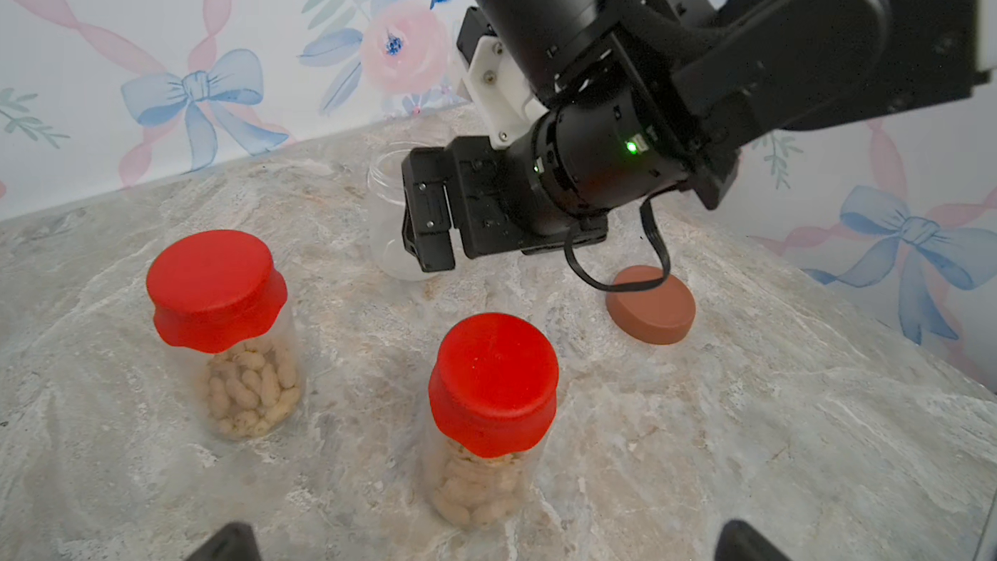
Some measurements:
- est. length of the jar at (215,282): 136 mm
